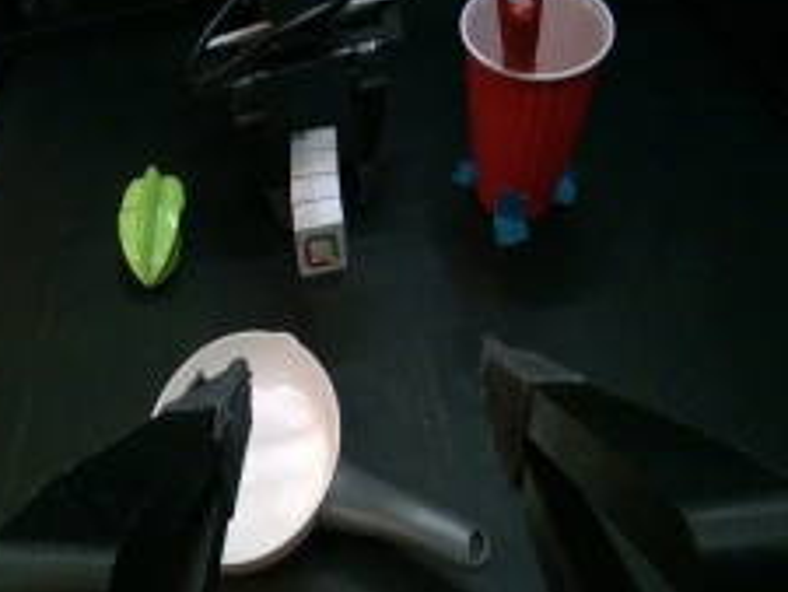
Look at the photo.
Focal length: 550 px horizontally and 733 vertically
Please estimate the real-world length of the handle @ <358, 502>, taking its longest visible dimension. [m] 0.079 m
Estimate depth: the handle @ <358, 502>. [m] 0.282 m
